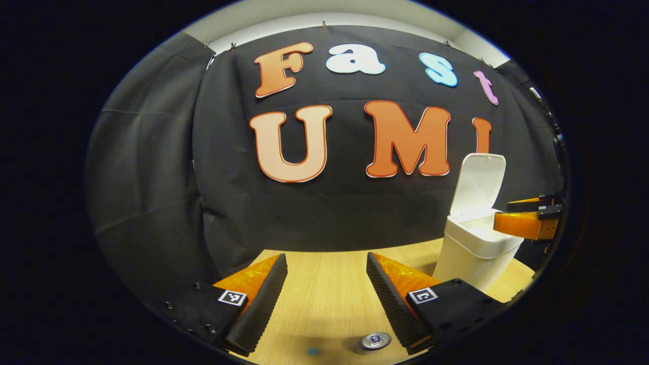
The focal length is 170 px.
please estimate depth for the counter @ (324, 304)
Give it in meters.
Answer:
0.315m
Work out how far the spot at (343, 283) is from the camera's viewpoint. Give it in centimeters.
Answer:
40.4cm
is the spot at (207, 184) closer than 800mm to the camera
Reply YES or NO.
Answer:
YES
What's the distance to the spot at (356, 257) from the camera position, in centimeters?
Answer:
55.7cm
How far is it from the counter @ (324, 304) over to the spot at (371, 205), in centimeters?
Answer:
39.8cm
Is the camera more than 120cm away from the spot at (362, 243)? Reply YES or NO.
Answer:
NO
